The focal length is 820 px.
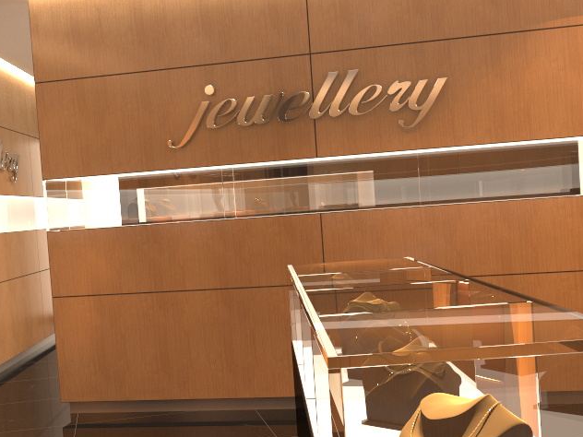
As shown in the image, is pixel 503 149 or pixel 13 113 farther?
pixel 13 113

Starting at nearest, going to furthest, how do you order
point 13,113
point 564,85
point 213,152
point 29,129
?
point 564,85 < point 213,152 < point 13,113 < point 29,129

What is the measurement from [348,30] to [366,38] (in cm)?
14

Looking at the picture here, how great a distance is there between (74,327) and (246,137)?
78.6 inches

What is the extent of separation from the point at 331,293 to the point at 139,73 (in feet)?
13.1

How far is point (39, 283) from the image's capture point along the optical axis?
32.3 ft

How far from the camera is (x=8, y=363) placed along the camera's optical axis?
28.3 feet

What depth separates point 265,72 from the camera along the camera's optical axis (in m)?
6.00

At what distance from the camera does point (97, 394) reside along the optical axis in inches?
246

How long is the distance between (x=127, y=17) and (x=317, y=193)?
1.95 meters

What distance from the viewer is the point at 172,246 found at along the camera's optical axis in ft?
20.1

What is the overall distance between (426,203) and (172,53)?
85.3 inches

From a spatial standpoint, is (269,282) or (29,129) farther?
(29,129)

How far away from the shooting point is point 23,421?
20.2 feet

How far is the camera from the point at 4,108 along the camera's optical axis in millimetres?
8991

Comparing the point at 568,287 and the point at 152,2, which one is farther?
the point at 152,2

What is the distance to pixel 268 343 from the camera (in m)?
6.04

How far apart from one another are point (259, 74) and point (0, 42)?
3337 mm

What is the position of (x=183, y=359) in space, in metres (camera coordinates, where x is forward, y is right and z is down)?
(6.15, -0.82, 1.07)

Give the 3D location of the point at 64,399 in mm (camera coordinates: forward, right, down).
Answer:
(6299, -1784, 1421)

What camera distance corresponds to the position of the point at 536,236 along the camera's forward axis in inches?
226

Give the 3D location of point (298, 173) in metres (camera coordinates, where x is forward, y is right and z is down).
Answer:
(5.99, 0.05, -0.33)

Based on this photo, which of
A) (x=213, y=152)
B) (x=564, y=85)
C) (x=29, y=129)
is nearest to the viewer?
(x=564, y=85)
